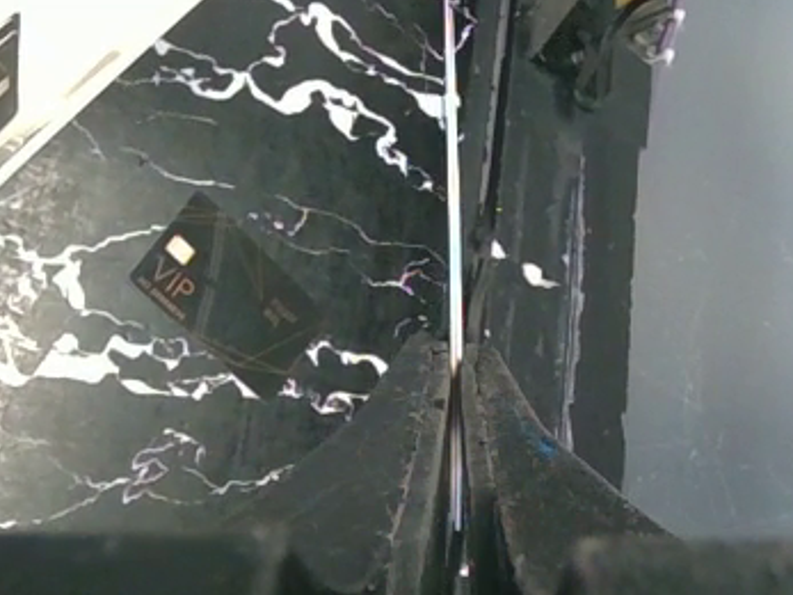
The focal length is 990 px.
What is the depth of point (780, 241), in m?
0.770
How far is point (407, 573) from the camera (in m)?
0.071
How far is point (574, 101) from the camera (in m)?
0.621
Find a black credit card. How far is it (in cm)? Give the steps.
Position in the image: (211, 278)
Opposite edges: (165, 234), (299, 356)
Size in pixels = √((299 − 165)² + (356 − 234)²) = 181 px
True size ≈ 8.1 cm
Distance from the camera = focal length × true size / size in pixels = 990 × 8.1 / 181 = 44.3 cm
